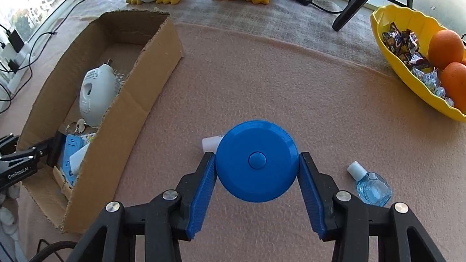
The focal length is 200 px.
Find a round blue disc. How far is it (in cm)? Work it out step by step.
Location: (256, 157)
Opposite edges: (257, 120), (257, 202)
Size in the image = 202 - 120 = 82 px
Physical size ~ 4.8 cm
Distance from the camera = focal length * physical size / size in the image = 200 * 4.8 / 82 = 11.7 cm
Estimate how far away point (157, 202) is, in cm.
6.8
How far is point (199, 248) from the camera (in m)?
0.142
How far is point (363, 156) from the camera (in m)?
0.184
